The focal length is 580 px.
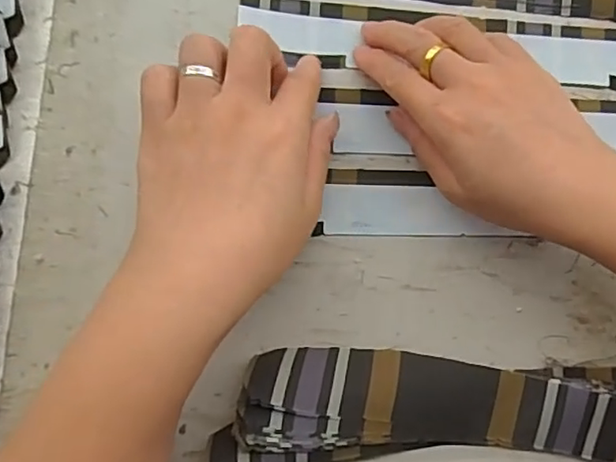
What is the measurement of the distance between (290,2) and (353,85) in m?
0.056

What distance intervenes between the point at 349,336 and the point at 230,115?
0.415 ft

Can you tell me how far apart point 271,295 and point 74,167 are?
117mm

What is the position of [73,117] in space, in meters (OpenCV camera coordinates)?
(-0.114, -0.058, 0.321)

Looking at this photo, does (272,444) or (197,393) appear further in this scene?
(197,393)

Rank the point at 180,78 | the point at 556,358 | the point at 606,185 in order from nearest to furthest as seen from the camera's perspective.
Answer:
the point at 606,185 → the point at 180,78 → the point at 556,358

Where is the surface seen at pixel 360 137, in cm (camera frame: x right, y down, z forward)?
(3.0, -5.1, 31.6)

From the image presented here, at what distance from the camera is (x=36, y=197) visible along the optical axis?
0.320 m

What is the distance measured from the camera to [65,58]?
322mm

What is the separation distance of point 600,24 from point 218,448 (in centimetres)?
30.3

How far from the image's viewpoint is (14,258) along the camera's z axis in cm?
31.9

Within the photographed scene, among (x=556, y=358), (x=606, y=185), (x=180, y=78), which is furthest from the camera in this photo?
(x=556, y=358)

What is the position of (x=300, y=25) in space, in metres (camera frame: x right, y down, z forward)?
(-0.003, -0.111, 0.317)

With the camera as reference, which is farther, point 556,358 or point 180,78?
point 556,358

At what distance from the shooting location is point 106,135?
0.321 m

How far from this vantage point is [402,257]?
30.9 cm

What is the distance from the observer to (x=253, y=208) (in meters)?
0.243

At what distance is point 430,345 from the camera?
0.303 metres

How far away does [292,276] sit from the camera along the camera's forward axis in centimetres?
31.0

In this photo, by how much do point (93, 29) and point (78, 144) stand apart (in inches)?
2.34

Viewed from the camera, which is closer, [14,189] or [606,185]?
[606,185]

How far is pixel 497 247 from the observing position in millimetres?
306

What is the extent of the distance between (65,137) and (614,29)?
0.992 feet
